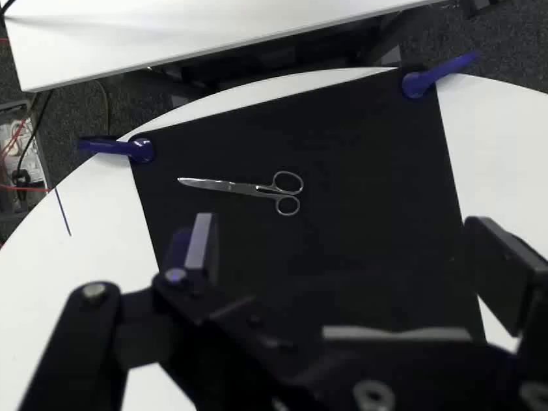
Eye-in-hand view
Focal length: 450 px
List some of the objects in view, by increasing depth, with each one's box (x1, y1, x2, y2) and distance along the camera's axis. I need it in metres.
- blue clamp: [402, 51, 479, 100], 0.491 m
- black cloth: [133, 69, 483, 337], 0.534 m
- silver scissors: [178, 171, 303, 216], 0.535 m
- blue clamp: [77, 137, 155, 163], 0.536 m

